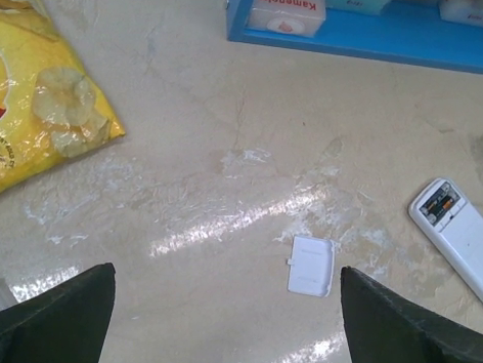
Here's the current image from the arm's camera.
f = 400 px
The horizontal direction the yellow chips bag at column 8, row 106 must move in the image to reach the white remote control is right.
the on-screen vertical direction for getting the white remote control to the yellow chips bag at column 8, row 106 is up
